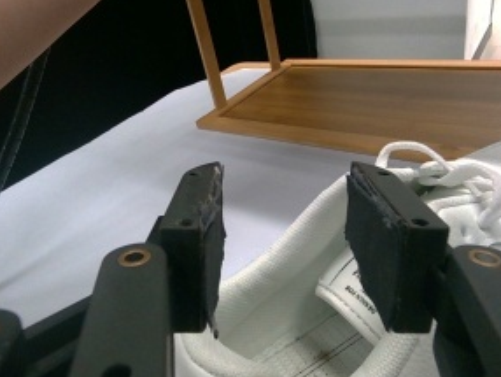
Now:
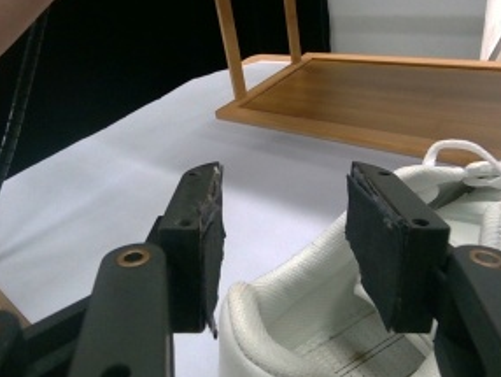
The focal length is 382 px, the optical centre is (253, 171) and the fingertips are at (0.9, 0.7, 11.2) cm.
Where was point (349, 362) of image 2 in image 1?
[313, 361]
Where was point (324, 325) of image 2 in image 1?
[291, 326]
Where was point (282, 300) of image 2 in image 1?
[243, 304]
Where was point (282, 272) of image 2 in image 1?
[240, 277]
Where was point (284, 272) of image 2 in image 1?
[242, 277]
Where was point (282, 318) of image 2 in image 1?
[246, 321]
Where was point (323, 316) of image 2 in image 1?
[289, 318]
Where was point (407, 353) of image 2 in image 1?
[367, 350]
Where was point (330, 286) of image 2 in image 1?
[291, 289]
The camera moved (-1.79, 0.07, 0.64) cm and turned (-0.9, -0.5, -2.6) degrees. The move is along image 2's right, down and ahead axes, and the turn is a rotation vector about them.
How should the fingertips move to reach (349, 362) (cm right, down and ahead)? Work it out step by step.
In image 1: (313, 361)
Lens distortion: small
Without the rotation = (313, 361) rotated by (0.9, 0.5, 2.6) degrees = (307, 356)
Parallax in x = 307 - 349 = -42 px
Pixels from centre = 307 - 253 = 54 px
Depth = (focal length × move right - pixels from centre × move ahead) / parallax = (382 × (-1.79) - 54 × 0.64) / (-42) = (-683.78 - 34.56) / (-42) = -718.34 / (-42) = 17.1 cm
Right of the camera = (x - centre x) × depth / focal length = (349 - 253) × 17.1 / 382 = 4.3 cm
Down from the camera = (y - centre y) × depth / focal length = (362 - 171) × 17.1 / 382 = 8.6 cm
Offset = (right, down, depth) - fingertips = (4.3, 8.6, 17.1) - (0.9, 0.7, 11.2) = (3.4, 7.9, 5.9) cm
Between the fingers? no
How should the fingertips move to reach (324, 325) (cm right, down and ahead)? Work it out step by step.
In image 1: (291, 326)
Lens distortion: small
Without the rotation = (291, 326) rotated by (0.9, 0.5, 2.6) degrees = (287, 321)
Parallax in x = 287 - 324 = -37 px
Pixels from centre = 287 - 253 = 34 px
Depth = (focal length × move right - pixels from centre × move ahead) / parallax = (382 × (-1.79) - 34 × 0.64) / (-37) = (-683.78 - 21.76) / (-37) = -705.54 / (-37) = 19.1 cm
Right of the camera = (x - centre x) × depth / focal length = (324 - 253) × 19.1 / 382 = 3.6 cm
Down from the camera = (y - centre y) × depth / focal length = (325 - 171) × 19.1 / 382 = 7.7 cm
Offset = (right, down, depth) - fingertips = (3.6, 7.7, 19.1) - (0.9, 0.7, 11.2) = (2.7, 7.0, 7.9) cm
Between the fingers? no
